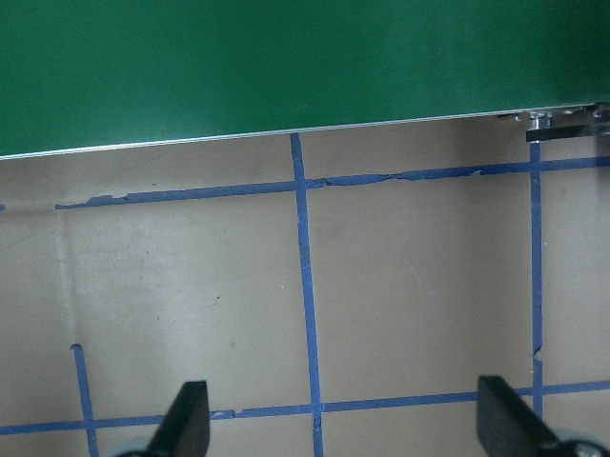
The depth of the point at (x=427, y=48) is 35.9 centimetres.
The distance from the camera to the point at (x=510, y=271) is 45.6 centimetres.
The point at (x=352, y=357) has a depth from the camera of 46.7 centimetres.
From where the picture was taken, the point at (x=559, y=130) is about 39.4 centimetres away.
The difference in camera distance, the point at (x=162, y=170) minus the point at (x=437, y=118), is 7.4 centimetres.
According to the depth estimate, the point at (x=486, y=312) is 46.1 centimetres from the camera.
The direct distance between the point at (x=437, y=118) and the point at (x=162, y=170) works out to 26.5 centimetres.
